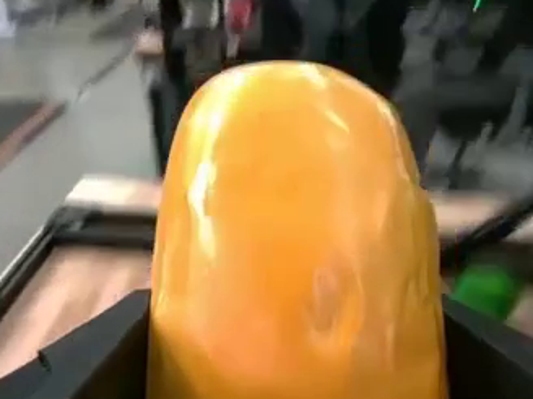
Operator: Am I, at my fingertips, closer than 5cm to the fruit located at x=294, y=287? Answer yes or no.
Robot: yes
